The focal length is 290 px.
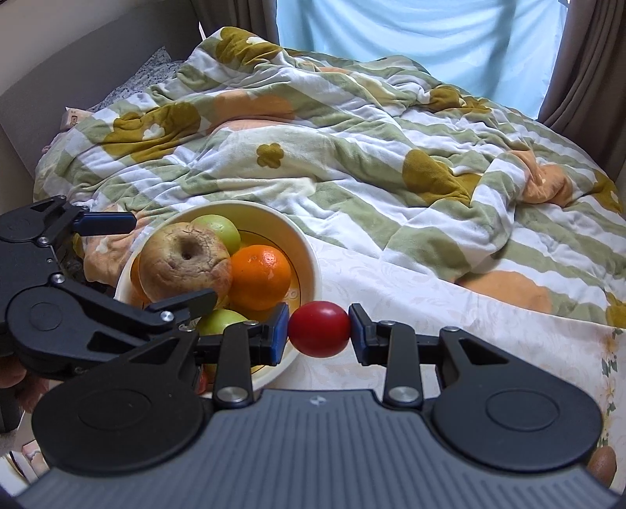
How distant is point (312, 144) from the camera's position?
0.614m

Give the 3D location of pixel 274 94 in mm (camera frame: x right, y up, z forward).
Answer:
(-110, 380, 693)

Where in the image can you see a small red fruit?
(320,329)

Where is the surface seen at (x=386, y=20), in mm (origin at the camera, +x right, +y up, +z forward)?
(303, 948, 966)

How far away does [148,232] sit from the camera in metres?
0.538

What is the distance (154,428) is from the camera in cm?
4.1

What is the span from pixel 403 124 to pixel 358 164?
0.891 ft

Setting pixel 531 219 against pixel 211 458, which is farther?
pixel 531 219

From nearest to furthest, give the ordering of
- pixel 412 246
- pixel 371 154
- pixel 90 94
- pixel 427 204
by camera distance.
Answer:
1. pixel 412 246
2. pixel 427 204
3. pixel 371 154
4. pixel 90 94

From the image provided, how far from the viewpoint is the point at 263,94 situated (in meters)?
0.694

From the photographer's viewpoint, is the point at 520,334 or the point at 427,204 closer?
the point at 520,334

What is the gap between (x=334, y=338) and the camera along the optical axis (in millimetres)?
123

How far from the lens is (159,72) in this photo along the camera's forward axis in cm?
91.4

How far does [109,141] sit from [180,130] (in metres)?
0.221

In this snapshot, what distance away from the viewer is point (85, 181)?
0.617 m

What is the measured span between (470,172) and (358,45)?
0.902 m

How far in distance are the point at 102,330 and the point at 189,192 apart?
56.4cm

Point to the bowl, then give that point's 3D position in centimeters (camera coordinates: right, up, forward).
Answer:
[309, 251], at (-0.5, -0.9, 24.4)

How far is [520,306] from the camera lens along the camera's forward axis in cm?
37.0
